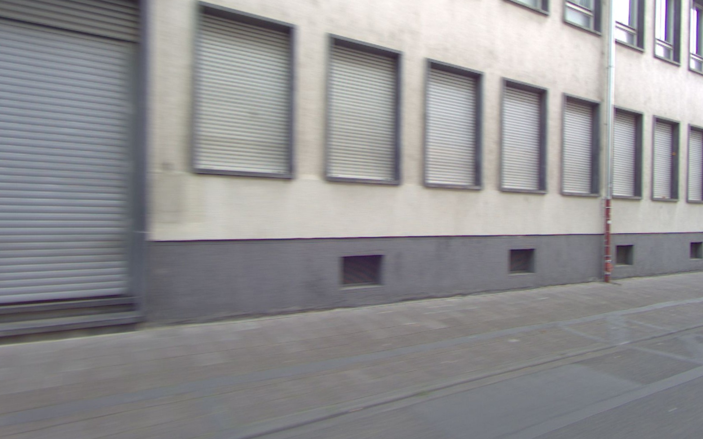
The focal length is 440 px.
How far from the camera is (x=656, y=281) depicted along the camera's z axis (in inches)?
385

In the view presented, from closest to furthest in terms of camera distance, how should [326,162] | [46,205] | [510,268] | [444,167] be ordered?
[46,205], [326,162], [444,167], [510,268]

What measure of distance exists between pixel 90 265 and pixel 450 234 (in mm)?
5322

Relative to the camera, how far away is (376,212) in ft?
22.5

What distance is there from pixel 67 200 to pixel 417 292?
16.3 feet

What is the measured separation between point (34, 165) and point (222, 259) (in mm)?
2260

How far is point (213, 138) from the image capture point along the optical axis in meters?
5.74

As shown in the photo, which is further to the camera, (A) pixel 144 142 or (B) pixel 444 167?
(B) pixel 444 167

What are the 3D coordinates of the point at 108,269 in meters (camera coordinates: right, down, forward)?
(-2.90, 0.57, 5.38)

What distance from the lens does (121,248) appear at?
17.9ft

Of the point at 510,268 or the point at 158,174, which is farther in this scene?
the point at 510,268

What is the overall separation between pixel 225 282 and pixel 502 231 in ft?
17.2

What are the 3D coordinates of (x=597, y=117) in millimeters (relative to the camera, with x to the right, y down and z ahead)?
(5501, -2194, 9739)

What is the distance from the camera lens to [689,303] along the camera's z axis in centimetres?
795

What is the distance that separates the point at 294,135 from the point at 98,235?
2.68 meters

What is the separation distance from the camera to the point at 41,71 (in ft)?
16.5

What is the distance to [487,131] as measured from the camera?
8001 millimetres

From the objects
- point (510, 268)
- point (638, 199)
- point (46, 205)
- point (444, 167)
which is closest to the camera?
point (46, 205)

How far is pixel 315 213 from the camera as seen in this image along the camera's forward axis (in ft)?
20.7

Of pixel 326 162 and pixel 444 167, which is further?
pixel 444 167

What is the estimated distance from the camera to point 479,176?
26.0 ft

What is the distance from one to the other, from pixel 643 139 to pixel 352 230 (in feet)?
28.2

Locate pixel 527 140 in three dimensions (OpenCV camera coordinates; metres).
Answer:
(3.54, -1.54, 8.80)
